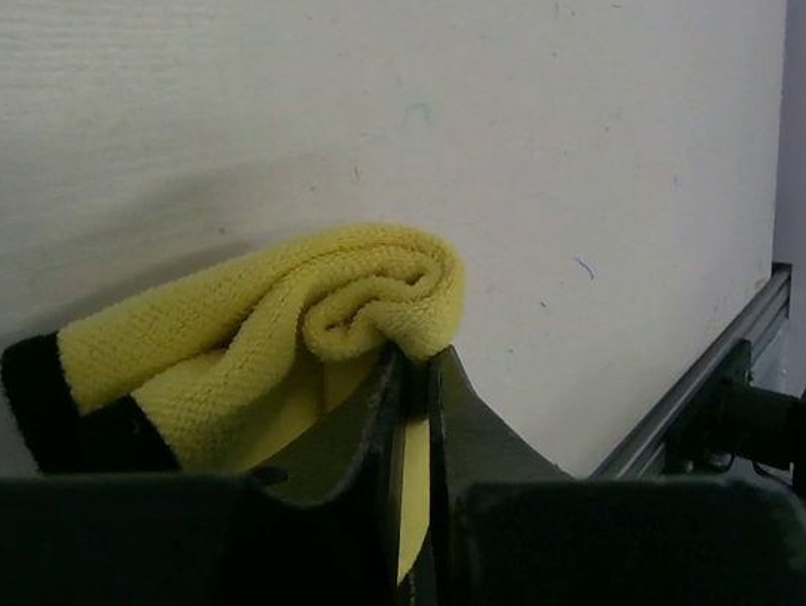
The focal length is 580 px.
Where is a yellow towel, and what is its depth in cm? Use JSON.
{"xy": [201, 374], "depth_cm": 12.2}
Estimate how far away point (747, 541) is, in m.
0.031
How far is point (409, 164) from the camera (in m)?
0.211
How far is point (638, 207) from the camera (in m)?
0.366
